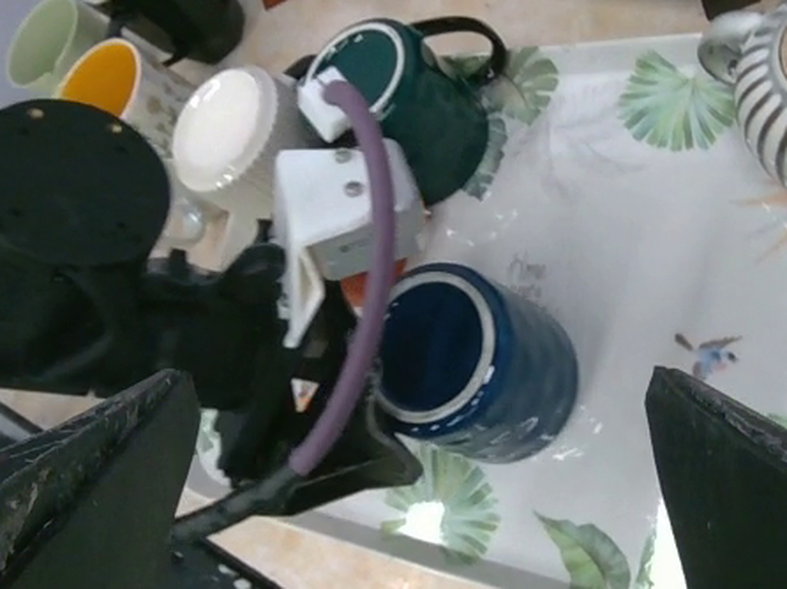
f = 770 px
Prompt: Is more or less of the leaf-printed tray at [618, 214] found on the photo's right half than on its left half?
Response: more

Prompt: Which half of the frame is the worse place to drop a tool that must not touch the part of the leaf-printed tray at [618, 214], right or left?
Response: right

